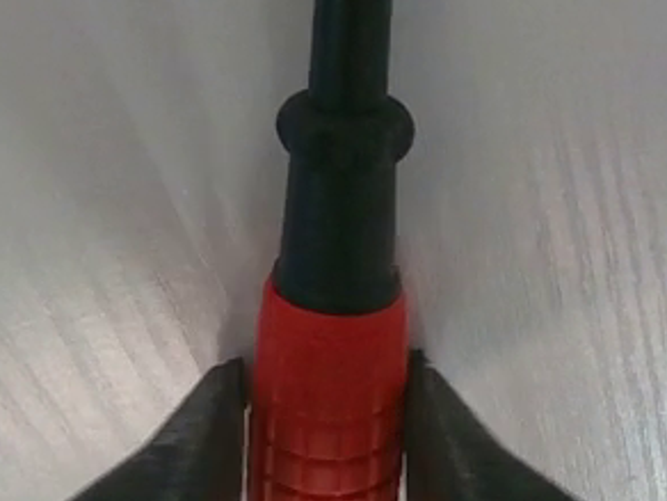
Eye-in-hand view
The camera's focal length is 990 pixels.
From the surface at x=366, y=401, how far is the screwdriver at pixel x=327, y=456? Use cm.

0.9 cm

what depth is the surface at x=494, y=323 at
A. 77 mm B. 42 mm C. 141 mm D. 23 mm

C

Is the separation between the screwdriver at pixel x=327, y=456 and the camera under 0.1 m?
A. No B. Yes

A

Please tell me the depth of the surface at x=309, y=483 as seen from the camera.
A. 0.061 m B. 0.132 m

B

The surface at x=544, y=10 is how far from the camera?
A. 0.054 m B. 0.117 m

B

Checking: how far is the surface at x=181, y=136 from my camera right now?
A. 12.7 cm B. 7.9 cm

A

